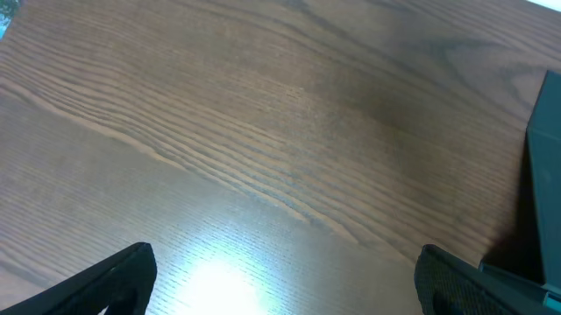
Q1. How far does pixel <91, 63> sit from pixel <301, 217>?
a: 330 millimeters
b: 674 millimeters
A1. a

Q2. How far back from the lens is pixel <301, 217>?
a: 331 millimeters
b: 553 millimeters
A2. a

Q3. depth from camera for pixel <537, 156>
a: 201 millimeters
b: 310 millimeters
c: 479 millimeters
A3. b

